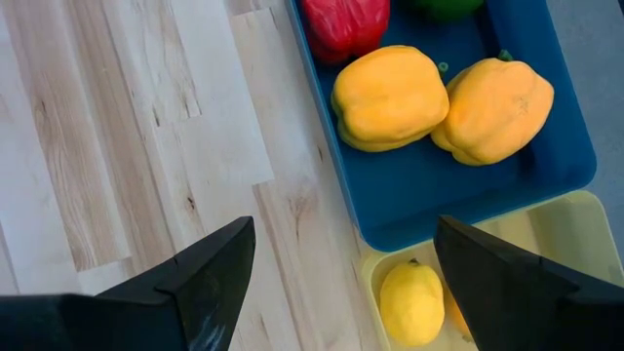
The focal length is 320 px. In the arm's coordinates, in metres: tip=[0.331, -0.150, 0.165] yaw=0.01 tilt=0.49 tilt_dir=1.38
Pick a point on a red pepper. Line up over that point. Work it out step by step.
Red pepper: at (347, 22)
Where the gripper would land: (308, 222)
Gap right in the picture ≈ 0.021 m
Gap up in the picture ≈ 0.142 m
Picture right, in the arm's axes = (cos(yaw), sin(yaw)) = (cos(0.01), sin(0.01)) = (1.000, 0.010)
Picture up, in the arm's axes = (-sin(yaw), cos(yaw)) = (-0.010, 1.000)
Move = gap right × picture right + gap up × picture up = 0.021 × (1.000, 0.010) + 0.142 × (-0.010, 1.000) = (0.020, 0.142) m
Goal = tip + move = (0.331, -0.150) + (0.020, 0.142) = (0.351, -0.008) m
Distance to move = √(0.020² + 0.142²) = 0.143 m
Lined up already (within 0.02 m)? 0.143 ≥ 0.02, so no
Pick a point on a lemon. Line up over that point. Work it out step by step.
Lemon: at (410, 295)
Where the gripper would land: (308, 222)
Gap right in the picture ≈ 0.074 m
Gap up in the picture ≈ -0.055 m
Picture right, in the arm's axes = (cos(yaw), sin(yaw)) = (cos(0.01), sin(0.01)) = (1.000, 0.010)
Picture up, in the arm's axes = (-sin(yaw), cos(yaw)) = (-0.010, 1.000)
Move = gap right × picture right + gap up × picture up = 0.074 × (1.000, 0.010) + (-0.055) × (-0.010, 1.000) = (0.075, -0.054) m
Goal = tip + move = (0.331, -0.150) + (0.075, -0.054) = (0.406, -0.204) m
Distance to move = √(0.075² + (-0.054)²) = 0.092 m
Lined up already (within 0.02 m)? 0.092 ≥ 0.02, so no
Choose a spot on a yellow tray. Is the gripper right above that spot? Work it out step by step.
Yellow tray: at (560, 229)
Where the gripper would land: (308, 222)
Gap right in the picture ≈ 0.216 m
Gap up in the picture ≈ -0.006 m
Picture right, in the arm's axes = (cos(yaw), sin(yaw)) = (cos(0.01), sin(0.01)) = (1.000, 0.010)
Picture up, in the arm's axes = (-sin(yaw), cos(yaw)) = (-0.010, 1.000)
Move = gap right × picture right + gap up × picture up = 0.216 × (1.000, 0.010) + (-0.006) × (-0.010, 1.000) = (0.216, -0.004) m
Goal = tip + move = (0.331, -0.150) + (0.216, -0.004) = (0.547, -0.154) m
Distance to move = √(0.216² + (-0.004)²) = 0.216 m
Lined up (within 0.02 m)? 0.216 ≥ 0.02, so no
